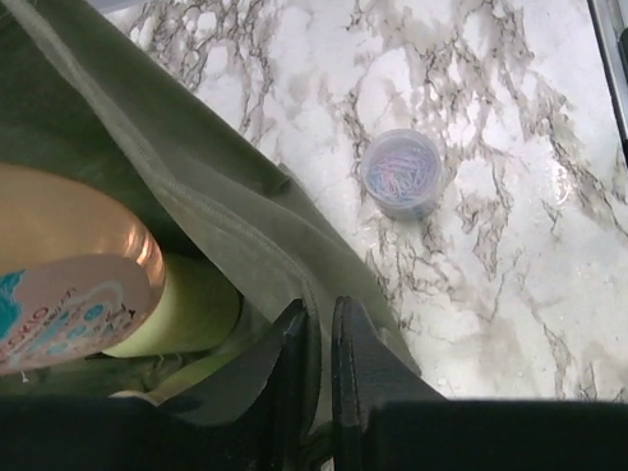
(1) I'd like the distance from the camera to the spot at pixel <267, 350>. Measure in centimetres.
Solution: about 10.1 cm
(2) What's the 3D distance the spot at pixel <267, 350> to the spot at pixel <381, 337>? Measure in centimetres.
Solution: about 28.2 cm
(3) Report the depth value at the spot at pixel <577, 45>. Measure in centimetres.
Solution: about 39.5 cm
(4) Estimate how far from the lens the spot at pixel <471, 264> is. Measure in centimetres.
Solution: about 38.8 cm
